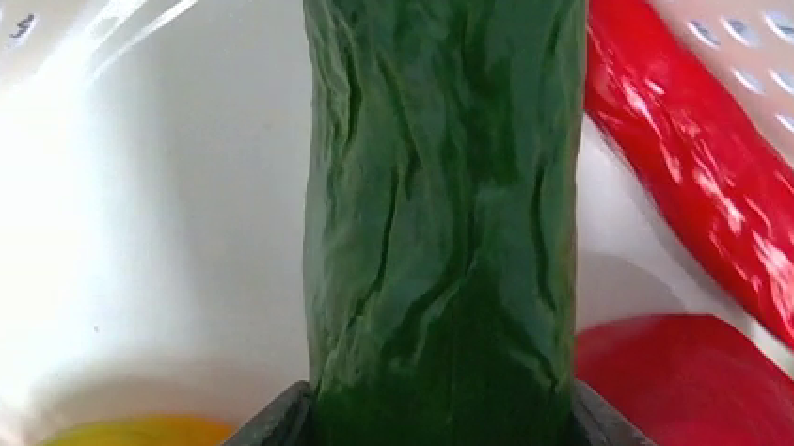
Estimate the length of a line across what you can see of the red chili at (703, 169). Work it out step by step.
True span ≈ 2.7 cm
Edges: (659, 207), (754, 127)
Apparent span = √((754 − 659)² + (207 − 127)²) = 124 px
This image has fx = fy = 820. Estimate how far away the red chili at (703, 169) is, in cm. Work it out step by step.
Distance from the camera = focal length × true span ÷ apparent span = 820 × 2.7 ÷ 124 = 17.9 cm
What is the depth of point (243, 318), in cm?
19.8
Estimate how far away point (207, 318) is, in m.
0.20
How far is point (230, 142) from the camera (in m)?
0.18
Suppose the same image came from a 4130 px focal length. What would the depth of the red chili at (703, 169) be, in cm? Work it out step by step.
Distance from the camera = focal length × true span ÷ apparent span = 4130 × 2.7 ÷ 124 = 89.9 cm
